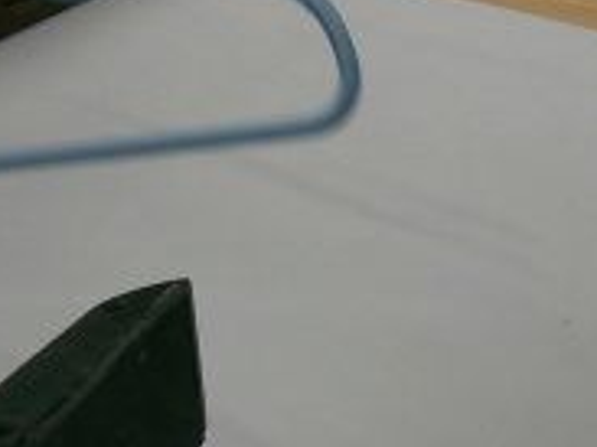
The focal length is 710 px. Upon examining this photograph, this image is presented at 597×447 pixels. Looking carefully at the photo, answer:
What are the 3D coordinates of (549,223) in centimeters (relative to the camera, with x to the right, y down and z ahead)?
(10.6, 0.0, 28.7)

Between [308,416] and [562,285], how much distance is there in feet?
0.355

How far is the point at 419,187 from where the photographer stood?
1.046 ft

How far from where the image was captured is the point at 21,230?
1.119 ft

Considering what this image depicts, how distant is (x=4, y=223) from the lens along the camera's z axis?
0.347 m

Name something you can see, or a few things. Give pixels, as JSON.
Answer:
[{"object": "hanger", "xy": [239, 128]}]

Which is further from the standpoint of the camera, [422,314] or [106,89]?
[106,89]

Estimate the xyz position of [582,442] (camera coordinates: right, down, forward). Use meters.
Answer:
(0.089, 0.069, 0.208)

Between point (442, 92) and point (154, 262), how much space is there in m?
0.173

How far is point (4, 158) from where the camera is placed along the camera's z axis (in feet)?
1.274

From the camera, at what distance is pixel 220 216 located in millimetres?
325

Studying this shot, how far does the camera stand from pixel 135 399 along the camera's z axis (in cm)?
8.0

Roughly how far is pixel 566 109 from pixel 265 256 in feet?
0.564

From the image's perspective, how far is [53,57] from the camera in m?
0.468

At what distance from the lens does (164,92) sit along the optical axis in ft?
1.371

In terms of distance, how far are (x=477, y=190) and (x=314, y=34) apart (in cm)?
18.3

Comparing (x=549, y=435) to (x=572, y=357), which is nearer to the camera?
(x=549, y=435)

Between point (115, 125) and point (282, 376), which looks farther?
point (115, 125)
